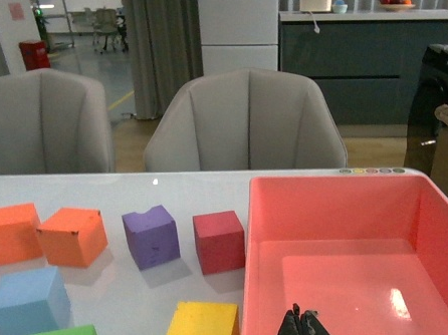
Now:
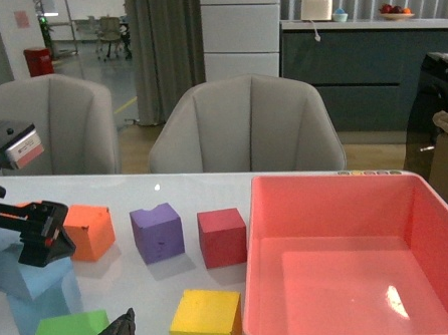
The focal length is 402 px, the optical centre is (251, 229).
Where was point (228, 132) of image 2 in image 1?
[226, 128]
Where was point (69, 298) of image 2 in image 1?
[57, 309]
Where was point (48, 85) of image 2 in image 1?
[40, 80]
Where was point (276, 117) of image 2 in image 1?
[275, 113]
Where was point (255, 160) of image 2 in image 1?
[253, 157]
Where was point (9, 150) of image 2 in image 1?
moved
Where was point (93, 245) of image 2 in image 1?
[84, 250]
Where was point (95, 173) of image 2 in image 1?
[89, 171]
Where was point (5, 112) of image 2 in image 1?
out of view
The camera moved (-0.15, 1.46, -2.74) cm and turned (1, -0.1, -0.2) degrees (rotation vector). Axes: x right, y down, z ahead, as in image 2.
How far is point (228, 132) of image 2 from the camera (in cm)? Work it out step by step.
Same point in image 1: (226, 128)
Lens distortion: small
Without the rotation = (226, 128) rotated by (-1, 0.1, 0.2) degrees = (227, 135)
Disparity in y = 135 − 132 = 3 px, too small to triangulate
Depth ≈ 106.6 cm
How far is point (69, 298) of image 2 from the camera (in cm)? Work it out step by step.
Same point in image 1: (57, 309)
Lens distortion: small
Without the rotation = (57, 309) rotated by (-1, 0.1, 0.2) degrees = (57, 316)
Disparity in y = 316 − 298 = 18 px
Pixels from centre = 316 − 229 = 87 px
Depth = (focal length × move down − pixels from centre × move ahead) ÷ disparity = (402 × 1.46 − 87 × (-2.74)) ÷ 18 = (586.92 − (-238.38)) ÷ 18 = 825.3 ÷ 18 = 45.8 cm
